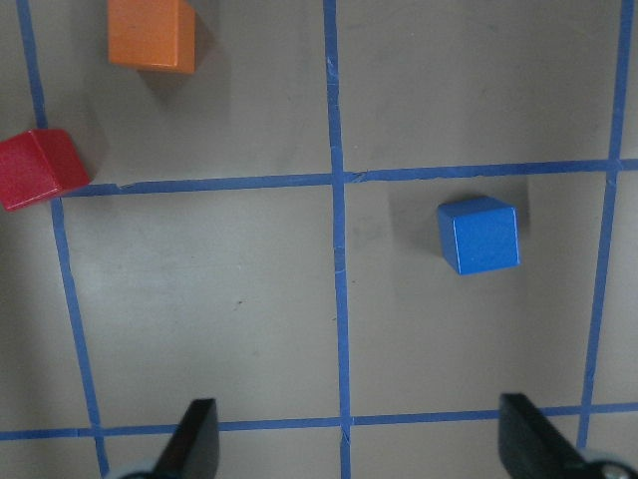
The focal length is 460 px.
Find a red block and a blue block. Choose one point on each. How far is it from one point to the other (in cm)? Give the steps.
Red block: at (41, 165), depth ≈ 34.3 cm
Blue block: at (477, 229), depth ≈ 35.8 cm
Difference in the image plane ≈ 33.3 cm
Depth difference = 35.8 - 34.3 = 1.5 cm
Total distance = √(difference in the image plane² + depth difference²) = √(33.3² + 1.5²) = 33.3 cm
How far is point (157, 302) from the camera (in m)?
0.422
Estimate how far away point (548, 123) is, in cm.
38.7
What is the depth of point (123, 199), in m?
0.399
